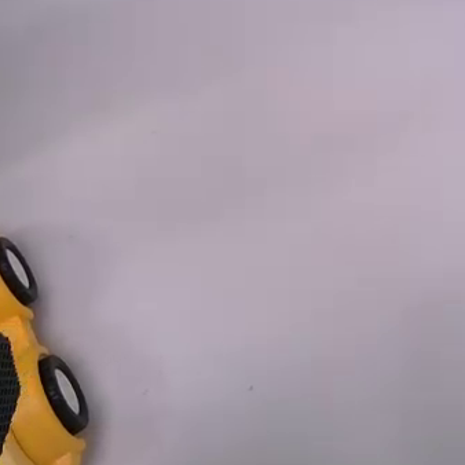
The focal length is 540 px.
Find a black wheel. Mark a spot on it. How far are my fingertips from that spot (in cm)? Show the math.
Where the fingertips would meet: pixel (272, 359), depth ~ 9.5 cm
Black wheel: pixel (63, 390), depth ~ 17.7 cm
Ahead = object depth - fingertip depth = 17.7 - 9.5 = 8.2 cm
Right of the fingertips ~ -6.8 cm
Down from the fingertips ~ 4.0 cm
Distance = sqrt(ahead**2 + right**2 + down**2) = sqrt(8.2**2 + (-6.8)**2 + 4.0**2) = 11.4 cm
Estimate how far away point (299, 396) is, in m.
0.188
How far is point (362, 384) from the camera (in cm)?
19.0
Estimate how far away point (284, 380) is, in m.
0.191
